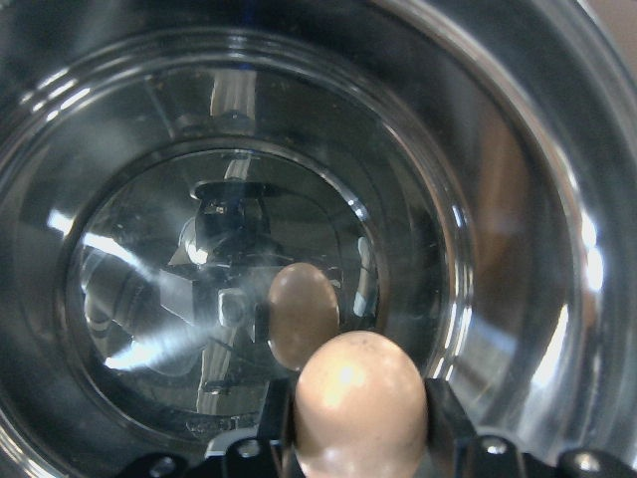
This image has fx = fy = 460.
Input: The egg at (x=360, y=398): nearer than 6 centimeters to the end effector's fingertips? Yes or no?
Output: yes
